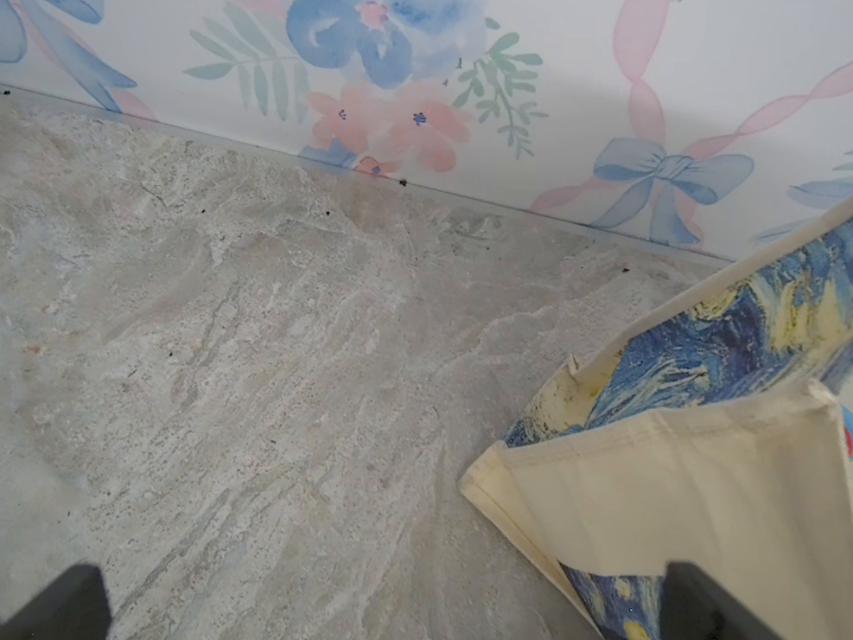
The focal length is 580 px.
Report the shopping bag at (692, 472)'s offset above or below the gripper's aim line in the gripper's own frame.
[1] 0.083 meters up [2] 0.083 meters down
2

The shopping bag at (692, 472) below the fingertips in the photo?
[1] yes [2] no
2

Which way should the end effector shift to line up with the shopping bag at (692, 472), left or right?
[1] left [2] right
2

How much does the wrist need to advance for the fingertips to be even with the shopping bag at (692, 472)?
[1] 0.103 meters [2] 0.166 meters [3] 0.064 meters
1

